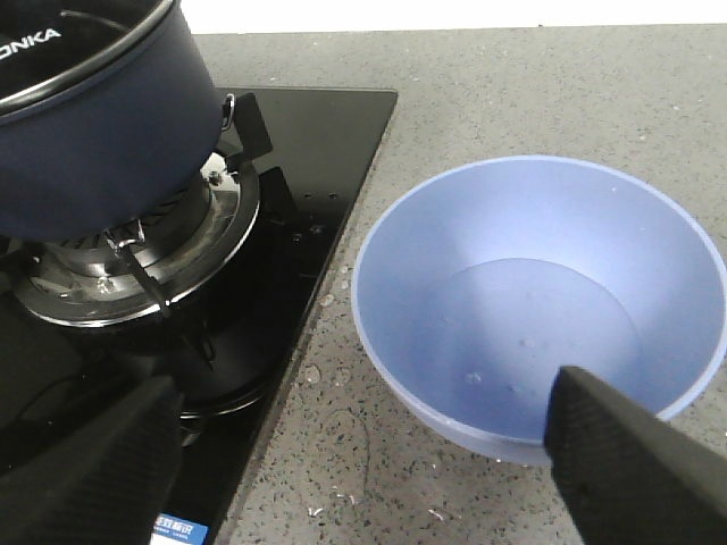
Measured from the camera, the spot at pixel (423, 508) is 0.246 metres away.
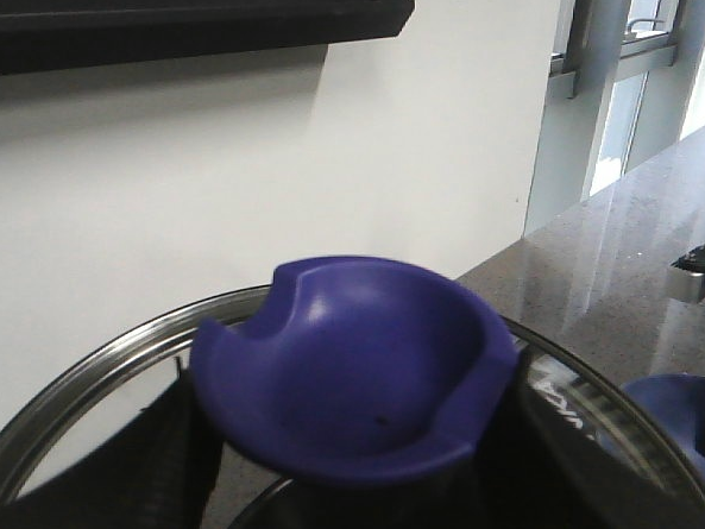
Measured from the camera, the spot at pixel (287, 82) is 0.414 metres away.
